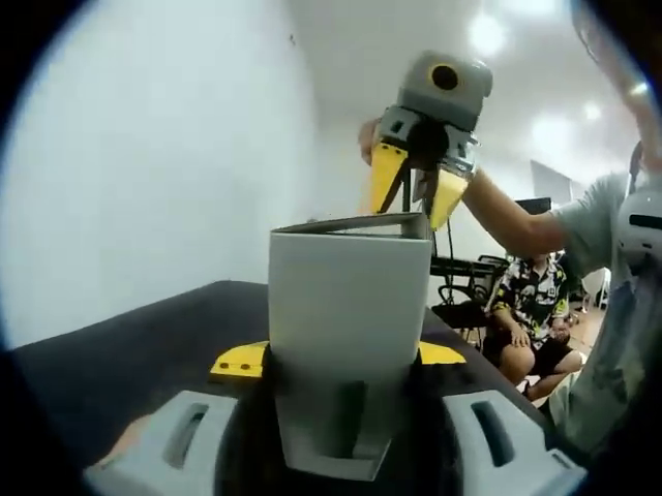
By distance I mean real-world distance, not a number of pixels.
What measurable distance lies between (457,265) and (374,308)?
0.739m

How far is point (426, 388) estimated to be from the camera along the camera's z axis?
6.2cm

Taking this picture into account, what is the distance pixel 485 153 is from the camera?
2.219 metres

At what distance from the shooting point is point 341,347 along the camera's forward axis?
87mm

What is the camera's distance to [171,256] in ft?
1.487

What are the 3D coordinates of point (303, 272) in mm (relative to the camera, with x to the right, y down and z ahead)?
(-12, 10, 87)

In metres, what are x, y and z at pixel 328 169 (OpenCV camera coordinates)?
(-0.064, -0.860, 2.301)

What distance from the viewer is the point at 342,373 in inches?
3.40

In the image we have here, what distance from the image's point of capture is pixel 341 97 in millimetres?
1896

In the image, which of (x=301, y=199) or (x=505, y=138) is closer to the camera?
(x=301, y=199)

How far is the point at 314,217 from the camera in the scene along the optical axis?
7.724ft

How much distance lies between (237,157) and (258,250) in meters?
0.464

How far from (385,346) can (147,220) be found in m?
0.534

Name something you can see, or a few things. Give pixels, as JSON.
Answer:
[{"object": "dark tabletop", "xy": [134, 346]}]

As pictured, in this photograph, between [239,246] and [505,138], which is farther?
[505,138]

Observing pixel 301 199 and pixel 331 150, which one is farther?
pixel 331 150

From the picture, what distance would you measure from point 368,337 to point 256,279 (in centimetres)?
101.9

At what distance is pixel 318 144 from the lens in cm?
224.9
